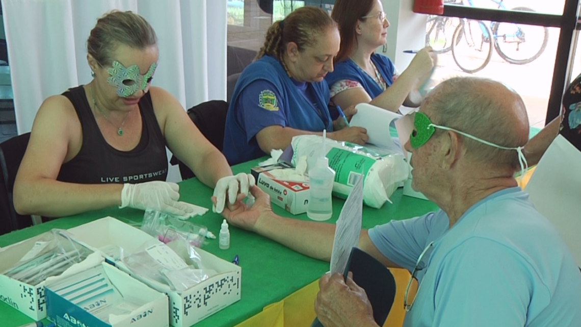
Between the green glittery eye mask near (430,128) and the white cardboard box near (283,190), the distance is 0.51 m.
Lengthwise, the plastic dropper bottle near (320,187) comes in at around 0.19 m.
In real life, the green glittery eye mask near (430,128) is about 0.19 m long.
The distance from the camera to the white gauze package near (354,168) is 1.84 m.
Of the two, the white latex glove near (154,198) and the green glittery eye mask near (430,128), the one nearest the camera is the green glittery eye mask.
